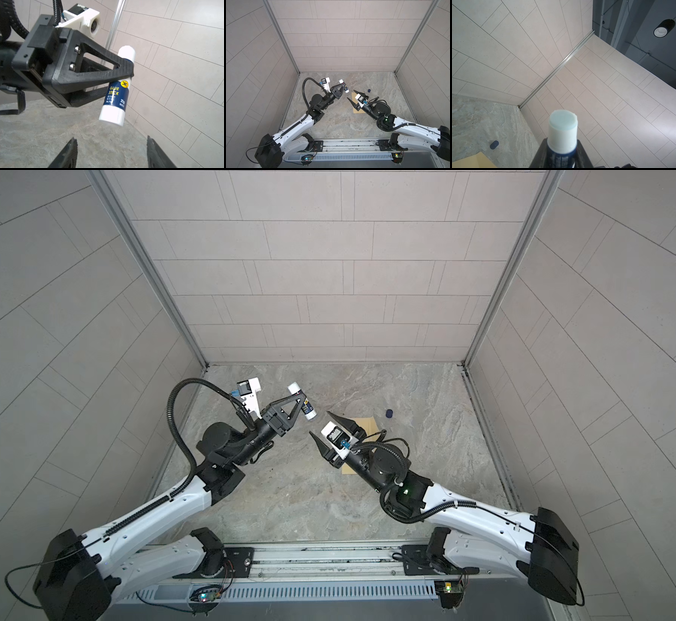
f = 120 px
Q1. Distance and direction, both horizontal and vertical, from the gripper's aim to the glue stick at pixel (116, 96)?
A1. 0.7 centimeters to the right, 1.8 centimeters up

Q2. I want to know how far the glue stick at pixel (116, 96) is from the camera.
A2. Approximately 12.1 centimeters

